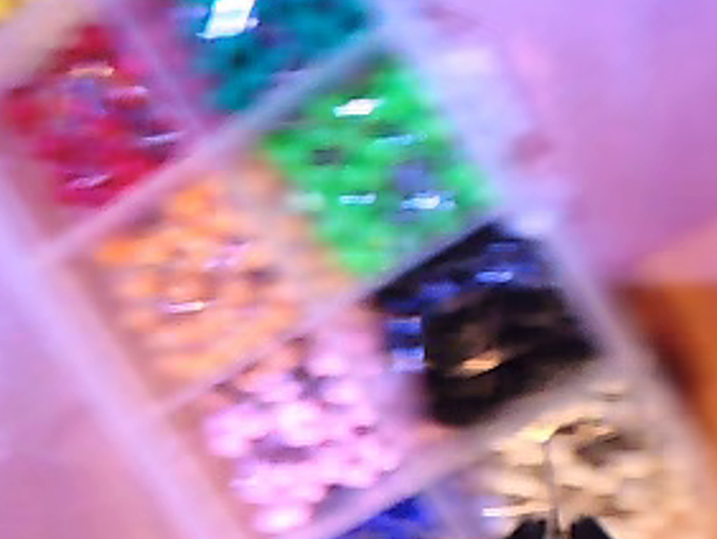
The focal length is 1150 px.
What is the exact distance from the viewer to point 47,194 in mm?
166

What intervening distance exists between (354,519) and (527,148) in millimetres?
57

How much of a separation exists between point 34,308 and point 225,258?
0.114 feet

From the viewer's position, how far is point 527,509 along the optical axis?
15.4 centimetres

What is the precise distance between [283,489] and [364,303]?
0.100ft

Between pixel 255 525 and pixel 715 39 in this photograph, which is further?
pixel 255 525

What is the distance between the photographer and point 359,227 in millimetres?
153

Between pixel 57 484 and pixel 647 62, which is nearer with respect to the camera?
pixel 647 62

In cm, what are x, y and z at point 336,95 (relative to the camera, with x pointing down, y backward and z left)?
(-2.2, -15.0, 0.3)

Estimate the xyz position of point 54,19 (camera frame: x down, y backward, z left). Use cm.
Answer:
(-3.2, -15.8, 3.9)

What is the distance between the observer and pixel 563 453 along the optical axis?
15.1 cm

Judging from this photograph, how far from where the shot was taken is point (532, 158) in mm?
151

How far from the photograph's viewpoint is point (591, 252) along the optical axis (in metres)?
0.151

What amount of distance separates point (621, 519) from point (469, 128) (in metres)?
0.056

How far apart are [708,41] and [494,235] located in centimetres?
3.7

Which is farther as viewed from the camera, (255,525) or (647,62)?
(255,525)

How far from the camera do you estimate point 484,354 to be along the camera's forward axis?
0.495 ft

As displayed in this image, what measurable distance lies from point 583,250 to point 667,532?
41mm

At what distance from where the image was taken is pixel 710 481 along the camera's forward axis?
6.06 inches

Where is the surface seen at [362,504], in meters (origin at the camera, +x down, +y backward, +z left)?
(0.033, -0.160, -0.001)

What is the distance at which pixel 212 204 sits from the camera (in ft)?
0.518
